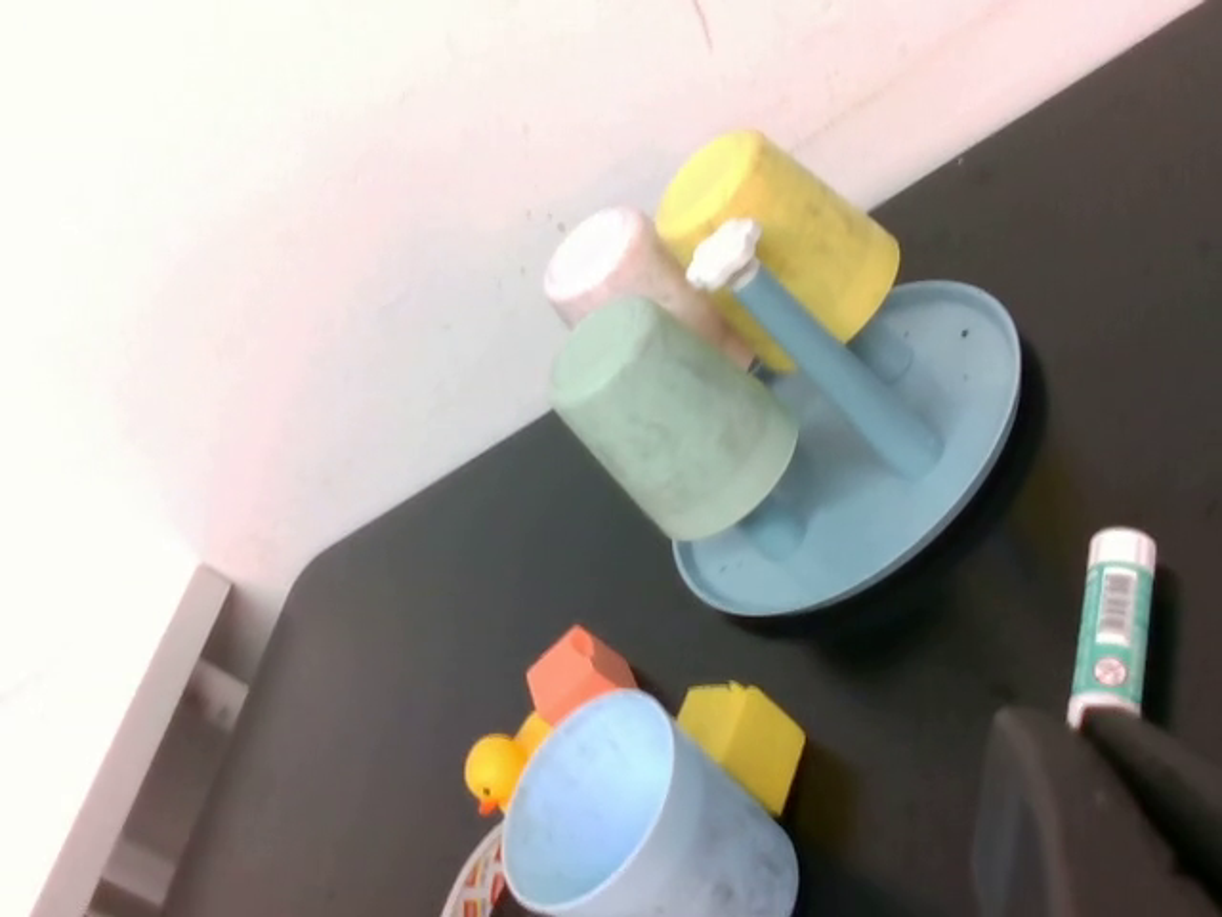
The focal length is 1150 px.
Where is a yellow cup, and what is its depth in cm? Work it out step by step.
Location: (825, 249)
Edges: (681, 167), (872, 313)
Span in pixels = √((872 − 681)² + (313 − 167)²) = 240 px
True span ≈ 8.9 cm
Distance = focal length × true span ÷ span in pixels = 1150 × 8.9 ÷ 240 = 42.6 cm
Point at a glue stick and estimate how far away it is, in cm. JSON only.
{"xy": [1110, 669], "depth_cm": 32.0}
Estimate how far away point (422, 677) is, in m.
0.629
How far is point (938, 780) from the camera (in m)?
0.361
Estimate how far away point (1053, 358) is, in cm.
43.5
